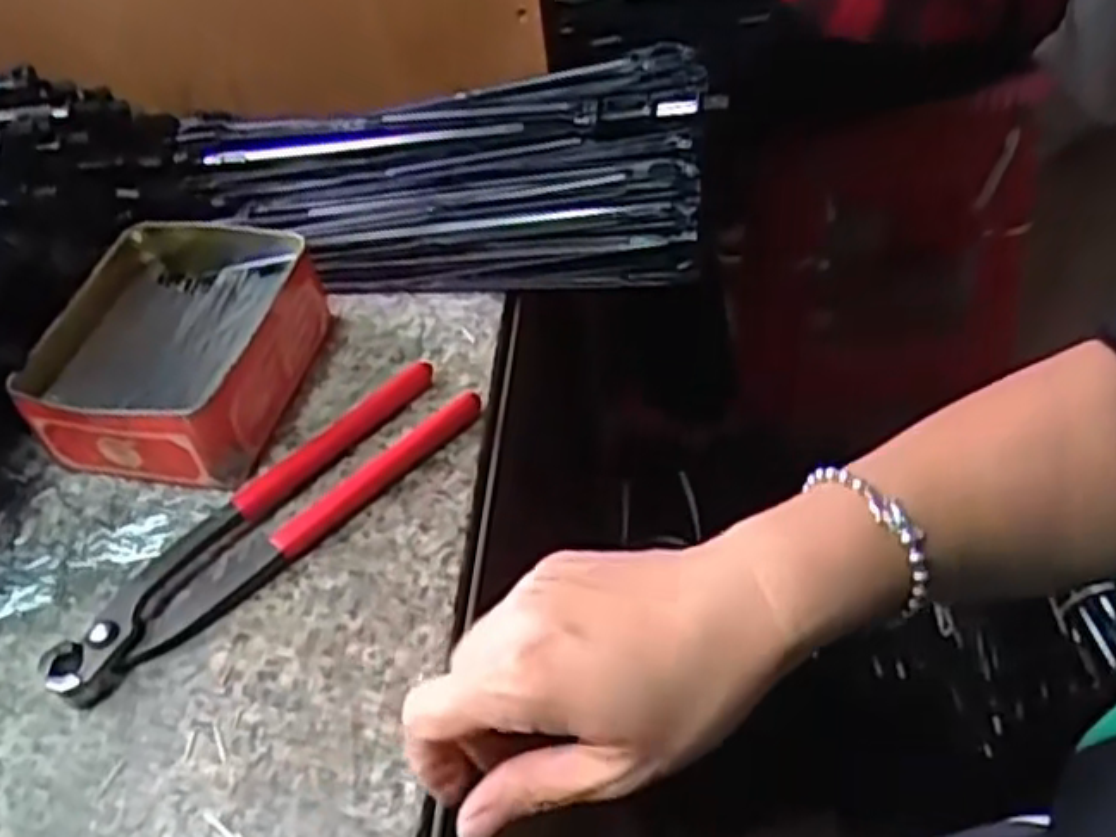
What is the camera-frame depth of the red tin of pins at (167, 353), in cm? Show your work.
Edge pixels: (9, 375), (307, 374)
True size parallel to the image plane ≈ 13.3 cm
Size in pixels = √((307 − 9)² + (375 − 374)²) = 298 px
Focal length ≈ 1080 px
Depth = focal length × true size / size in pixels = 1080 × 13.3 / 298 = 48.2 cm
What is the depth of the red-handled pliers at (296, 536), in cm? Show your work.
Edge pixels: (58, 697), (474, 389)
True size parallel to the image plane ≈ 20.8 cm
Size in pixels = √((474 − 58)² + (697 − 389)²) = 518 px
Depth = focal length × true size / size in pixels = 1080 × 20.8 / 518 = 43.4 cm
